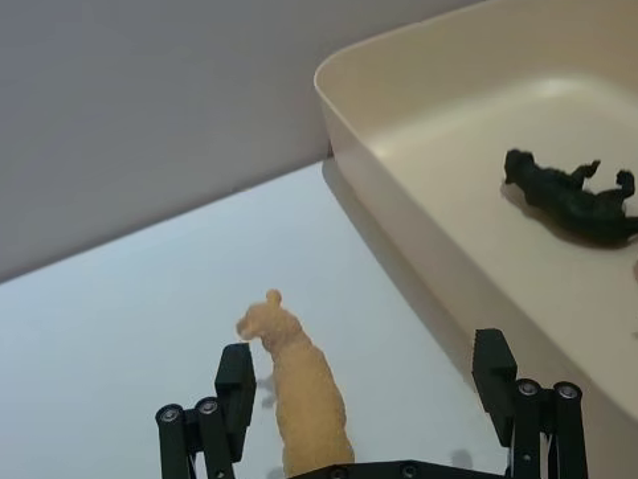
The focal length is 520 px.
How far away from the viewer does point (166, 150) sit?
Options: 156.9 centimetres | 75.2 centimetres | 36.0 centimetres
36.0 centimetres
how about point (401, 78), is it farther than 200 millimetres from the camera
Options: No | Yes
Yes
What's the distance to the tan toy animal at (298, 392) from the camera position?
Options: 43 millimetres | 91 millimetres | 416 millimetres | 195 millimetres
195 millimetres
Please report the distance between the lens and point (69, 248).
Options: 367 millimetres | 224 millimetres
367 millimetres
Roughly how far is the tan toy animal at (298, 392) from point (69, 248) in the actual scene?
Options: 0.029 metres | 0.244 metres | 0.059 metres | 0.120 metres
0.244 metres
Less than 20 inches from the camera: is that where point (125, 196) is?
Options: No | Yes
Yes
